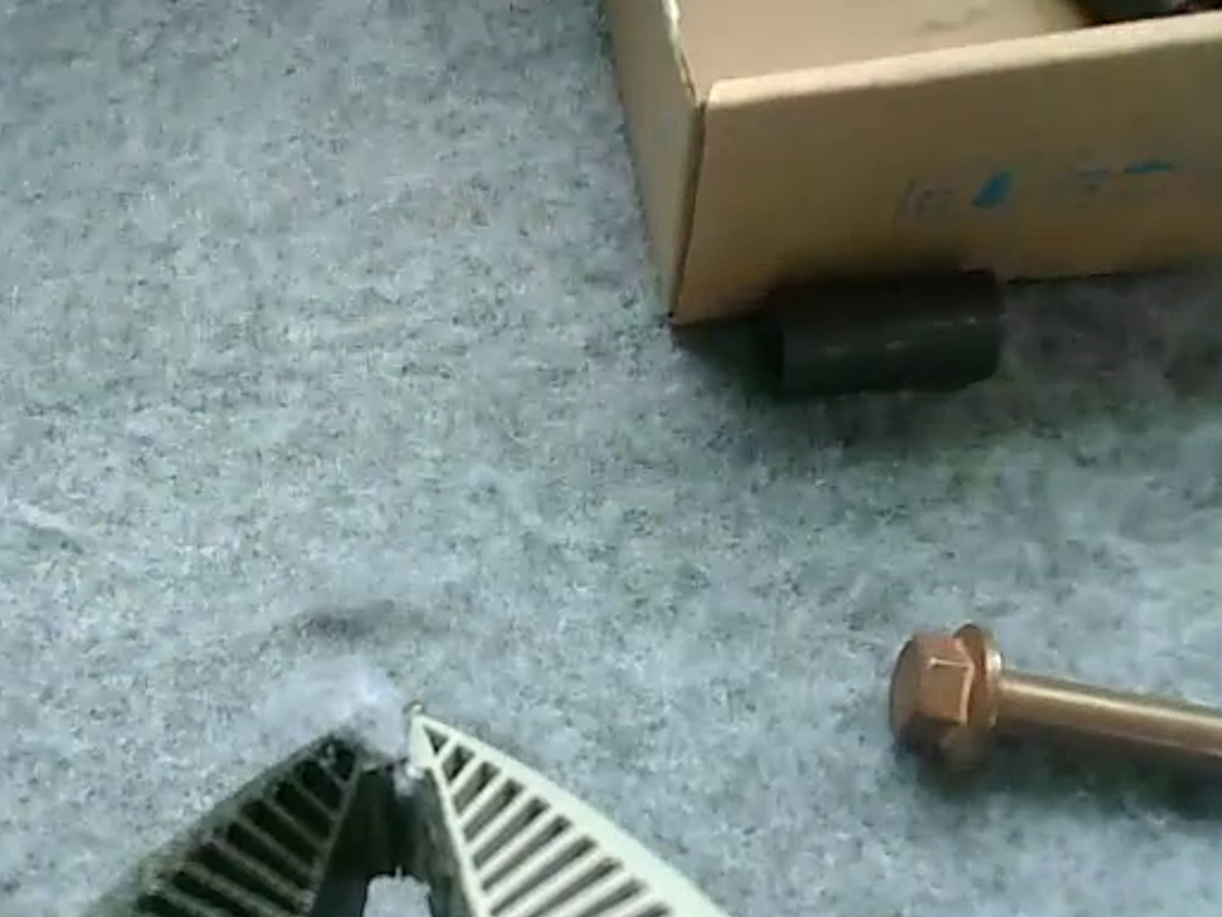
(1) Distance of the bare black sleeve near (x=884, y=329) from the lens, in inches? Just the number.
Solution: 7
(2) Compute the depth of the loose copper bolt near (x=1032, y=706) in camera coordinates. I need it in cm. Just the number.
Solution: 15
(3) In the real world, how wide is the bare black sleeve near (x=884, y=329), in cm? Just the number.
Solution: 2
